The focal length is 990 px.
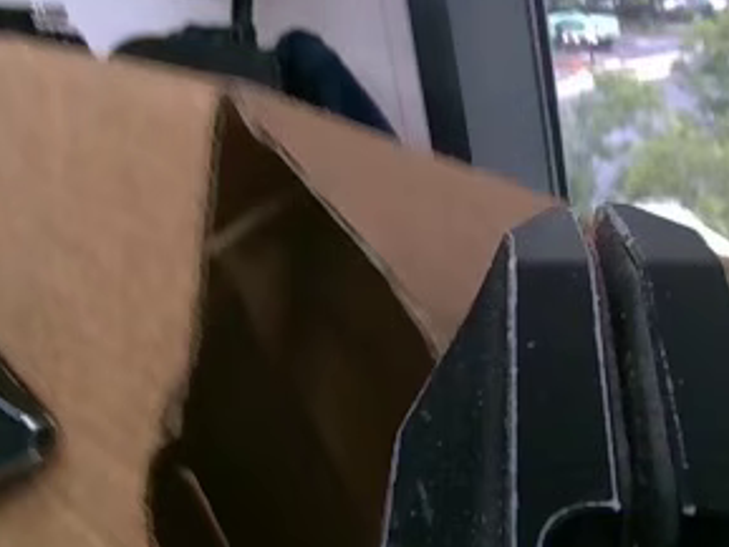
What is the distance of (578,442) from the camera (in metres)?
0.07

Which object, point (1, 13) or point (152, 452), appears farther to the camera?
point (1, 13)

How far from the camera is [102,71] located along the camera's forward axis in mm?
124

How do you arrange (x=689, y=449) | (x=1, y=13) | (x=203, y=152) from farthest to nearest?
(x=1, y=13), (x=203, y=152), (x=689, y=449)

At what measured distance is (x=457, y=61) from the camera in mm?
926

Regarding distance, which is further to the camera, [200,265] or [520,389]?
[200,265]

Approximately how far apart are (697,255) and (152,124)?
63 mm

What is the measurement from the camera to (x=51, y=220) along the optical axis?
0.451ft

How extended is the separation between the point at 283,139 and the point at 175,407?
3.4 centimetres

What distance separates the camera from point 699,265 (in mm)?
79

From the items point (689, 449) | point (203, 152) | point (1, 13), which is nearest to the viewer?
point (689, 449)

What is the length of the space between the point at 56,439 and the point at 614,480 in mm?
96

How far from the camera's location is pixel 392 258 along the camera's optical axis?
10.5 centimetres

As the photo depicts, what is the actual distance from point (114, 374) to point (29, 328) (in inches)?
1.00

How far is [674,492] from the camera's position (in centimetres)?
6.2

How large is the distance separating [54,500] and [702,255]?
9.8 cm

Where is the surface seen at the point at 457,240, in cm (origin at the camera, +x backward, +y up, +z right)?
(-11.4, 0.4, 1.1)

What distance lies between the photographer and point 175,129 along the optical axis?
110 mm

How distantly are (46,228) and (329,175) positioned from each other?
0.05 m

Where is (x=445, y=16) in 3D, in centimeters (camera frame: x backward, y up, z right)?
(-91.5, 24.1, 7.5)

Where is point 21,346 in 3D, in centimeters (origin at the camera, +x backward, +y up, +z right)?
(-14.8, -1.0, -4.8)

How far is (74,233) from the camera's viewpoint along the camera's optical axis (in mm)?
132

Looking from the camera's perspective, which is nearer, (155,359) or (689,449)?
(689,449)
